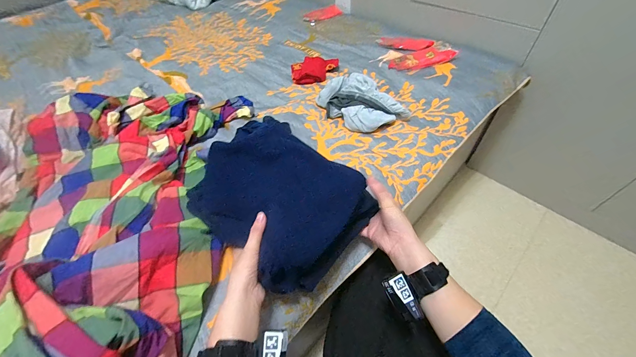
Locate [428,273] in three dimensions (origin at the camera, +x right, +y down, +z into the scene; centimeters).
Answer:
(16.8, 14.5, 41.2)

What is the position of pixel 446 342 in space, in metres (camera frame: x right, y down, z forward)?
(0.187, 0.239, 0.394)

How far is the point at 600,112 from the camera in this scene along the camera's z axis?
0.86m

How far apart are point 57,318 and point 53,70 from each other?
109.2 centimetres

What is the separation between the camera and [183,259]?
0.46 metres

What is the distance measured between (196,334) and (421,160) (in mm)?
574

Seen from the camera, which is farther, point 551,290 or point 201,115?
point 551,290

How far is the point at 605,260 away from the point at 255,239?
4.138 ft

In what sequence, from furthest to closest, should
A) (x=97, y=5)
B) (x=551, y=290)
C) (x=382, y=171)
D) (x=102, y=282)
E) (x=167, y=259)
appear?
(x=97, y=5) > (x=551, y=290) > (x=382, y=171) > (x=167, y=259) > (x=102, y=282)

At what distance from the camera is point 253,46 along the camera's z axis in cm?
103.8

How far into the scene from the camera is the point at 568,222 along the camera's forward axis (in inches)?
42.26

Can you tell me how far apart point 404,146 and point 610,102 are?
0.70m

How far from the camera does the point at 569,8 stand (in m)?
0.74

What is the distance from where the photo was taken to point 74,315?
0.32 m

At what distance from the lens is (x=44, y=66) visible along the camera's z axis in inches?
38.99

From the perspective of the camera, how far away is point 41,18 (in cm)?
121.8

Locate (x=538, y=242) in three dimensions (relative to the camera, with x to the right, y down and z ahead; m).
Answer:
(0.827, 0.239, 1.016)

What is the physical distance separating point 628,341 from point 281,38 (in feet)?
5.08

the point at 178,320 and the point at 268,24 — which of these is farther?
the point at 268,24

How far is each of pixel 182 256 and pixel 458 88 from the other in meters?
0.83

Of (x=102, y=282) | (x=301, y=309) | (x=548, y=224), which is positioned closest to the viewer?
(x=102, y=282)

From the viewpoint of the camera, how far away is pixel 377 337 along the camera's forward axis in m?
0.51

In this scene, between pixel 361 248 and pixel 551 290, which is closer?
pixel 361 248
